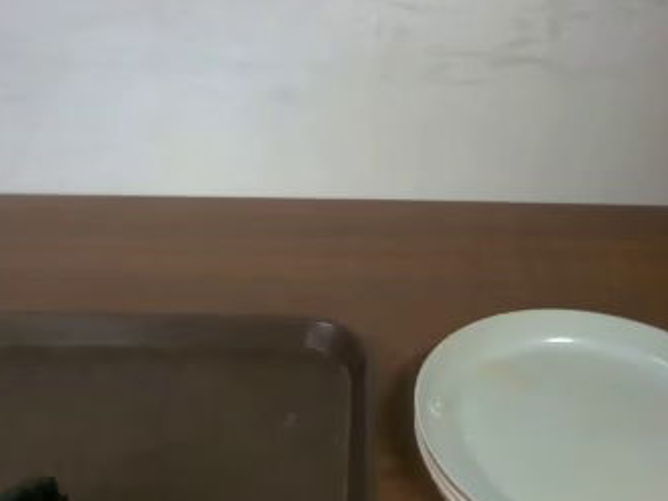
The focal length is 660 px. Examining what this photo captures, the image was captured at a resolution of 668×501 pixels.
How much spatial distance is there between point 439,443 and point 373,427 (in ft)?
0.12

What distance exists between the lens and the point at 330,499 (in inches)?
11.99

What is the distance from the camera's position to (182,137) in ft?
2.02

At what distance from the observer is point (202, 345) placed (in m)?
0.42

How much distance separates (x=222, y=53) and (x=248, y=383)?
0.32 meters

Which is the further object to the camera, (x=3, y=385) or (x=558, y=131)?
(x=558, y=131)

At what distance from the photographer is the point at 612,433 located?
0.34 metres

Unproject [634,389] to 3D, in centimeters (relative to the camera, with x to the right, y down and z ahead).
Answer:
(17.2, 7.9, 35.9)

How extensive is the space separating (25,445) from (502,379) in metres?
0.26

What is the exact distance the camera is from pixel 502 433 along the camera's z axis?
0.34m

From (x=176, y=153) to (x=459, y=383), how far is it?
0.38 m

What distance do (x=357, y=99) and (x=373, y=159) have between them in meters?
0.06

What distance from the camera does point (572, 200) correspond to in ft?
2.03

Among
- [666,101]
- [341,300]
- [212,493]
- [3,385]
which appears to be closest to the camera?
[212,493]

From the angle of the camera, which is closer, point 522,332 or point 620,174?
point 522,332

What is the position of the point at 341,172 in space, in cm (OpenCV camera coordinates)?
(0.8, -7.4, 62.1)

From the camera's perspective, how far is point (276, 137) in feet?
2.00

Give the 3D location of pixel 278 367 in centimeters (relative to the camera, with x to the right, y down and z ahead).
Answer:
(-3.3, 7.1, 39.6)

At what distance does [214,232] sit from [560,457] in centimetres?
35.2

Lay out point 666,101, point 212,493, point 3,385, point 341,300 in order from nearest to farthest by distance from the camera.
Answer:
point 212,493, point 3,385, point 341,300, point 666,101

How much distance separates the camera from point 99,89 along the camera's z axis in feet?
1.97

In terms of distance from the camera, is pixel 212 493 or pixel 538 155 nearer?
pixel 212 493

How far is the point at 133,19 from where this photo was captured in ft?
1.87
